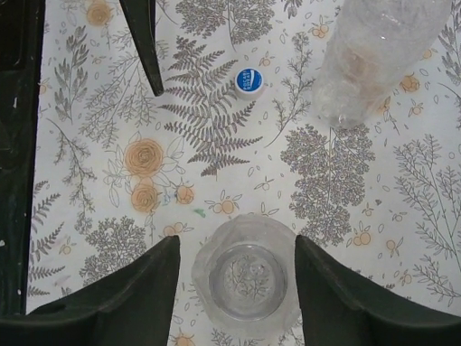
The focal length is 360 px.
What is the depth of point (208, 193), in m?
0.346
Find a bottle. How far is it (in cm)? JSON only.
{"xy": [390, 18], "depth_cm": 20.1}
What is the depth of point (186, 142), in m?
0.357
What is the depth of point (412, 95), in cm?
35.4
